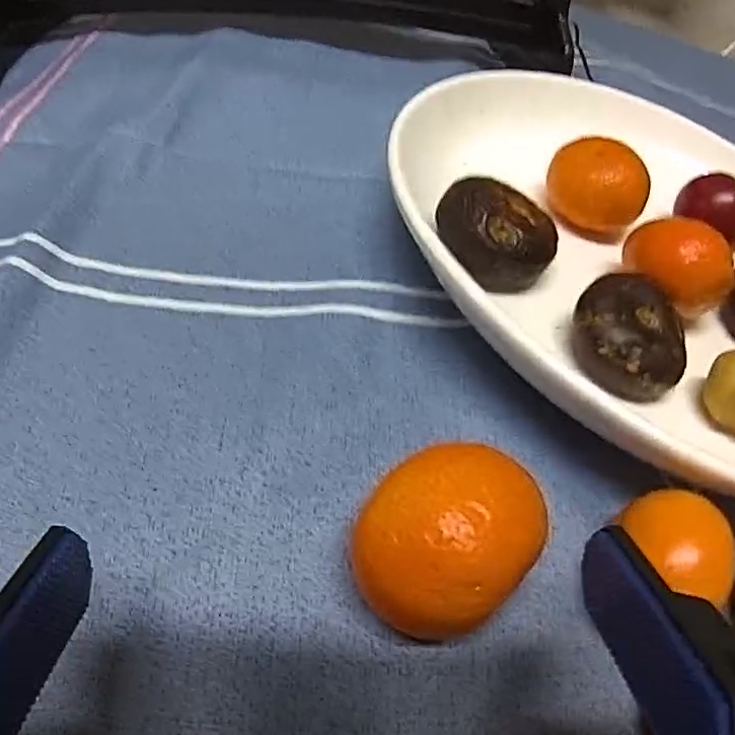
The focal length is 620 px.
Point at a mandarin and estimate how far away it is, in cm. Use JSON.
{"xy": [448, 540], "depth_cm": 11.5}
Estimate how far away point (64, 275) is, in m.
0.20
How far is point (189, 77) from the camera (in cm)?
30.3
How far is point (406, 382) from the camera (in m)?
0.19
